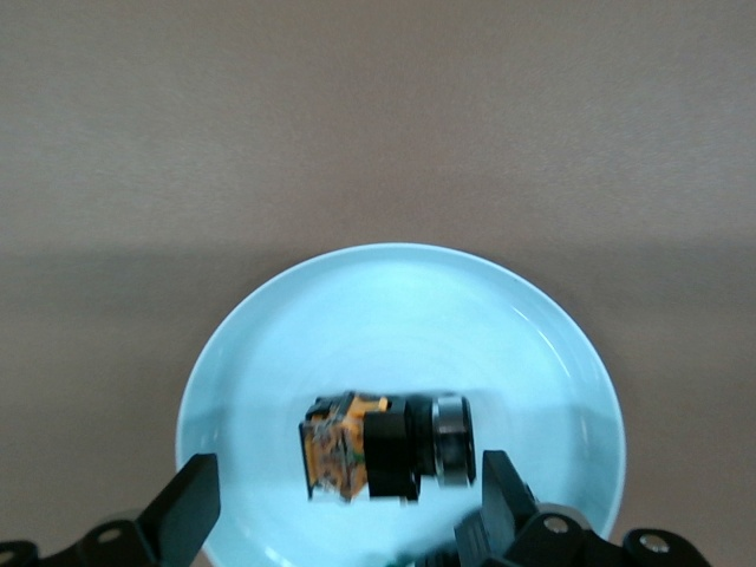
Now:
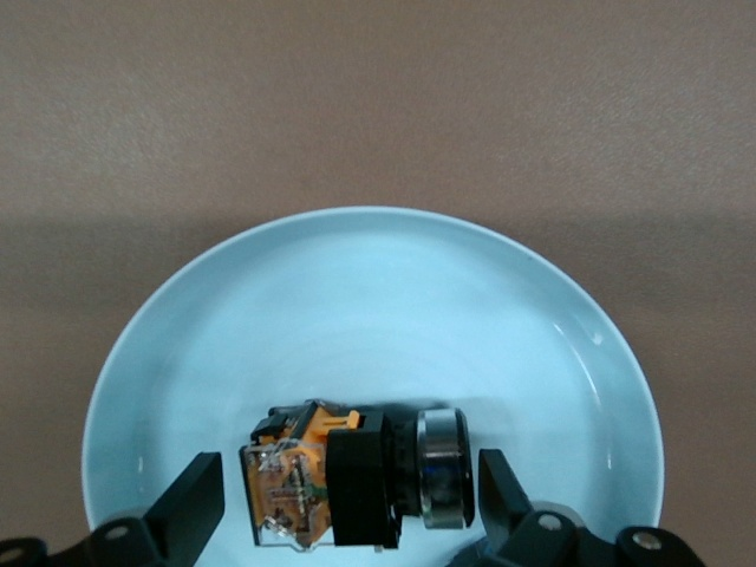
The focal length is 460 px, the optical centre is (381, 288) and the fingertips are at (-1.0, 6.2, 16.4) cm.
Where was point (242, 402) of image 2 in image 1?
[295, 392]
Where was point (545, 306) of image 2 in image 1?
[530, 317]
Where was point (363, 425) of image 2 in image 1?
[390, 408]
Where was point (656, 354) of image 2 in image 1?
[621, 355]
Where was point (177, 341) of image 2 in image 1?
[246, 346]
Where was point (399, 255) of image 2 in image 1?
[417, 278]
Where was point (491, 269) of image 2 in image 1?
[488, 289]
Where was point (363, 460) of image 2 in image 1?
[391, 434]
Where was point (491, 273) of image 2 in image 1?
[488, 292]
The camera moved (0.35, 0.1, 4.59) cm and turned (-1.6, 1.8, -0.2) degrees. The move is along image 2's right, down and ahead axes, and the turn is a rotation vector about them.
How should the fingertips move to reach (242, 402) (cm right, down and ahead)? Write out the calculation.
In image 1: (295, 392)
Lens distortion: small
With the camera's turn undone = (295, 392) rotated by (1.6, -1.8, 0.2) degrees = (280, 379)
Disparity in x = 280 − 242 = 38 px
Pixels from centre = 280 − 381 = -101 px
Depth = (focal length × move right − pixels from centre × move ahead) / disparity = (460 × 0.35 − (-101) × 4.59) / 38 = (161 − (-463.59)) / 38 = 624.59 / 38 = 16.4 cm
Right of the camera = (x − centre x) × depth / focal length = (242 − 381) × 16.4 / 460 = -5.0 cm
Down from the camera = (y − centre y) × depth / focal length = (402 − 288) × 16.4 / 460 = 4.1 cm
From the fingertips = (right, down, depth) − fingertips = (-5.0, 4.1, 16.4) − (-1.0, 6.2, 16.4) = (-4.0, -2.1, 0.0) cm
Between the fingers? no
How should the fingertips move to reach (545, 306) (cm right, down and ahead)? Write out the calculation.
In image 1: (530, 317)
Lens distortion: small
With the camera's turn undone = (530, 317) rotated by (1.6, -1.8, 0.2) degrees = (514, 304)
Disparity in x = 514 − 545 = -31 px
Pixels from centre = 514 − 381 = 133 px
Depth = (focal length × move right − pixels from centre × move ahead) / disparity = (460 × 0.35 − 133 × 4.59) / (-31) = (161 − 610.47) / (-31) = -449.47 / (-31) = 14.5 cm
Right of the camera = (x − centre x) × depth / focal length = (545 − 381) × 14.5 / 460 = 5.2 cm
Down from the camera = (y − centre y) × depth / focal length = (306 − 288) × 14.5 / 460 = 0.6 cm
From the fingertips = (right, down, depth) − fingertips = (5.2, 0.6, 14.5) − (-1.0, 6.2, 16.4) = (6.2, -5.6, -1.9) cm
Between the fingers? no
